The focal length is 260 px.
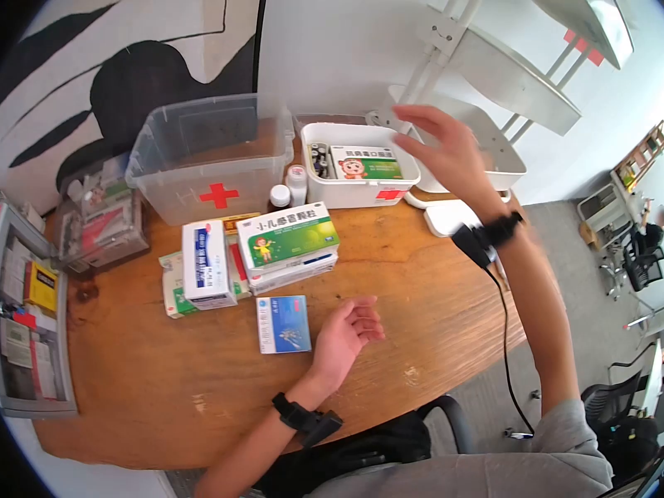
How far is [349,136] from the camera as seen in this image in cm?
49.0

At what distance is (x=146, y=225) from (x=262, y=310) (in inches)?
10.80

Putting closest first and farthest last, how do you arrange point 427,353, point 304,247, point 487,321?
point 304,247, point 427,353, point 487,321

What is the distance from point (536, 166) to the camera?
126.9 cm

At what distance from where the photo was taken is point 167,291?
1.110ft

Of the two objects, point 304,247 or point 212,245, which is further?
point 304,247

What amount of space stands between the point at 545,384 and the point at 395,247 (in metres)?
0.38

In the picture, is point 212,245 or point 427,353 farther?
point 427,353

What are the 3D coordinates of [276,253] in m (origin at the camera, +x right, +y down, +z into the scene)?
(-0.077, 0.007, 0.348)

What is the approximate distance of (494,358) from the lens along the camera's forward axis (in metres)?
0.43

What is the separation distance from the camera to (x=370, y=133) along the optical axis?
0.50 meters

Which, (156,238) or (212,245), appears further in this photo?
(156,238)

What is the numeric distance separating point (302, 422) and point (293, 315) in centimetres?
16.6

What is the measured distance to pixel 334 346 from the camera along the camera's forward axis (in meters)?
0.32

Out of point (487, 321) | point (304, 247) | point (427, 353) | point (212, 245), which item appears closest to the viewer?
point (212, 245)

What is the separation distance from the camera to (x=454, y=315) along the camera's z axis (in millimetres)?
458

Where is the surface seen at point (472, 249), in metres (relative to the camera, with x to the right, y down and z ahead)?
(0.187, 0.002, 0.304)

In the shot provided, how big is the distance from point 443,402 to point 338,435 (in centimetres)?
30.6

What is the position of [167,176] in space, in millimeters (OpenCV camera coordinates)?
(-304, -129, 381)

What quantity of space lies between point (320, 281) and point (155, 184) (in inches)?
14.35

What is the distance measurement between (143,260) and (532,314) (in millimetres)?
638

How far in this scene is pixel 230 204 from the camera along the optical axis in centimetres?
42.4

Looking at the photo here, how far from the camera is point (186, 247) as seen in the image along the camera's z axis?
0.986 feet
